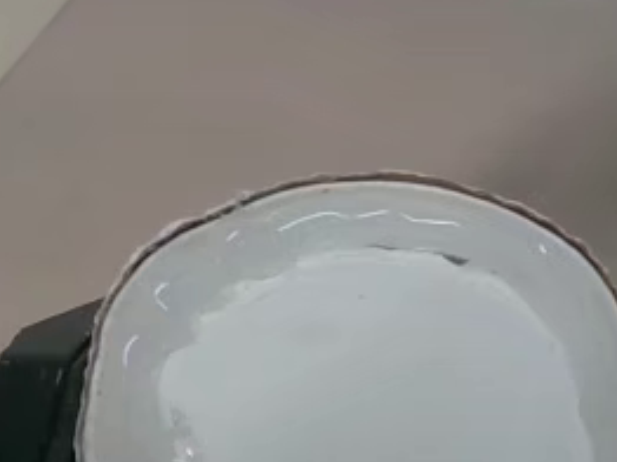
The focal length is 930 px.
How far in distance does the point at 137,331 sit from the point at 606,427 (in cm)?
3.7

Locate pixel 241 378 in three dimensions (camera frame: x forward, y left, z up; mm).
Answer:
(74, 5, -12)

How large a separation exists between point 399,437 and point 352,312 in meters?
0.013

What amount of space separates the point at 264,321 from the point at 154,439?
0.015 metres

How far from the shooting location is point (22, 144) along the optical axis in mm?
429

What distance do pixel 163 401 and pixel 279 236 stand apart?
20mm

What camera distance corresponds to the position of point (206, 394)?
0.072 metres

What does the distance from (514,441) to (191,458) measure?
24 millimetres

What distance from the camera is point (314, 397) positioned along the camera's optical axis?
7.3 centimetres

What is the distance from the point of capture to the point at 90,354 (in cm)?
7.4

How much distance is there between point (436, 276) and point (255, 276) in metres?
0.016

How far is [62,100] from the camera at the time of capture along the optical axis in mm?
462

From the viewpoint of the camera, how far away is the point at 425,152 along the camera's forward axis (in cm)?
42.9

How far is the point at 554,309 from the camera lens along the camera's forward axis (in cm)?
7.9

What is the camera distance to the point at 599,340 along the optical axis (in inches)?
3.01

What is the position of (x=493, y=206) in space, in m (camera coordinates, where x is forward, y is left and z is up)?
(0.086, -0.017, 0.002)

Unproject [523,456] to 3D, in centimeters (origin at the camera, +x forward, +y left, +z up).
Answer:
(6.9, -1.6, -1.7)

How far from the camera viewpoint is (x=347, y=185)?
8.8 cm
